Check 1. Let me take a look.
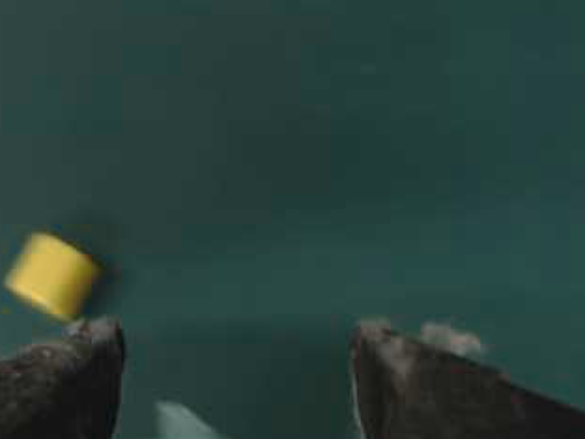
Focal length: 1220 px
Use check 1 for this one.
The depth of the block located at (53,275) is 10.3 inches.
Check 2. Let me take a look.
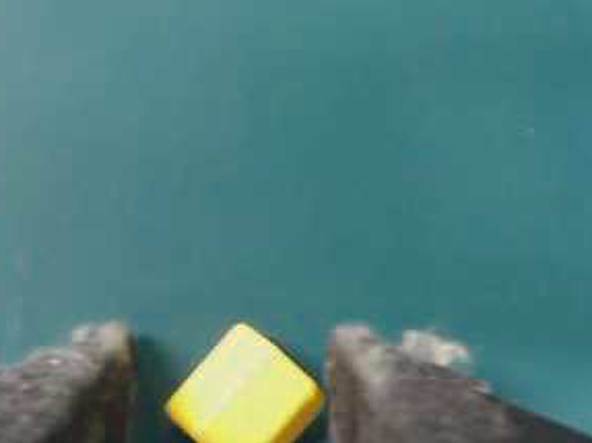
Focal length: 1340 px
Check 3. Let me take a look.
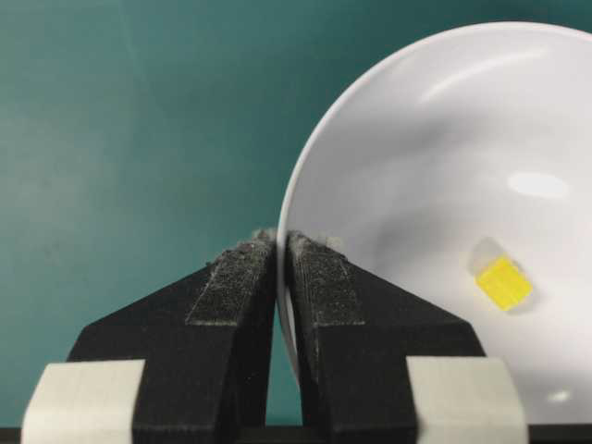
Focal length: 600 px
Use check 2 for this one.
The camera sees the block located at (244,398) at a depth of 5.6 inches.
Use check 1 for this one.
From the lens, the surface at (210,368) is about 11.0 inches away.
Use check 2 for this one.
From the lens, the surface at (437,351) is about 6.4 inches away.
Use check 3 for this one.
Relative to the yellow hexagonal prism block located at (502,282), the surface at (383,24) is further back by 1.3 inches.
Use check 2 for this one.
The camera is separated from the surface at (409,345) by 6.3 inches.
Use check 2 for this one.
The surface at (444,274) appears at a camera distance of 6.4 inches.
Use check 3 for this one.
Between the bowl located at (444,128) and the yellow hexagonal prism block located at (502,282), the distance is 2.3 inches.
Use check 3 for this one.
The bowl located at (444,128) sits 7.5 inches from the camera.
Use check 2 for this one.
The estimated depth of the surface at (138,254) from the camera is 6.0 inches.
